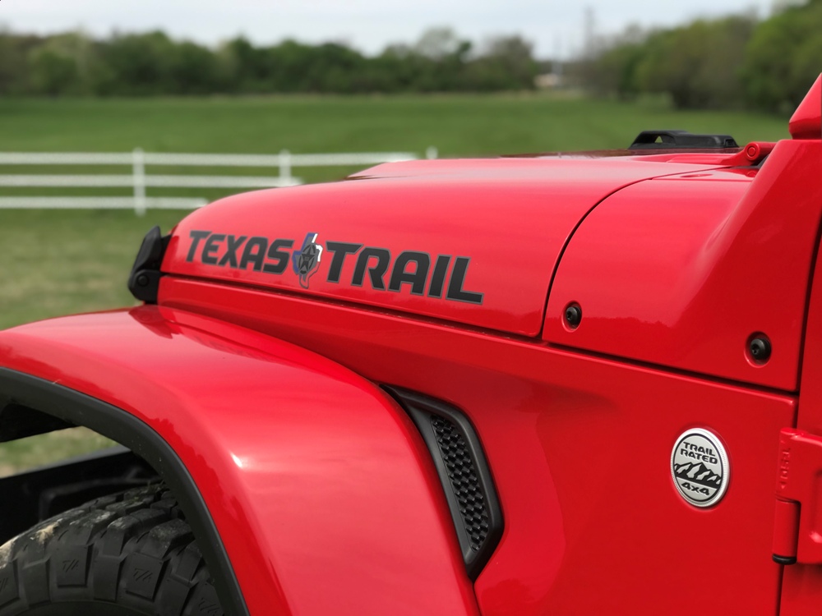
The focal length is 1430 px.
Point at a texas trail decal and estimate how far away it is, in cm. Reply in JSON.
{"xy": [339, 264], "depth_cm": 189.5}
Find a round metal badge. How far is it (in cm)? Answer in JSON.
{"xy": [700, 467], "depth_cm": 149.0}
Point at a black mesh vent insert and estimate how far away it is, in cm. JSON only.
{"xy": [459, 475], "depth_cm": 174.0}
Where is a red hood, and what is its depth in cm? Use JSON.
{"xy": [415, 235], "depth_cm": 181.2}
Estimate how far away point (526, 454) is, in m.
1.664
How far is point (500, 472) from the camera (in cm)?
169.6
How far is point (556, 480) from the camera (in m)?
1.632
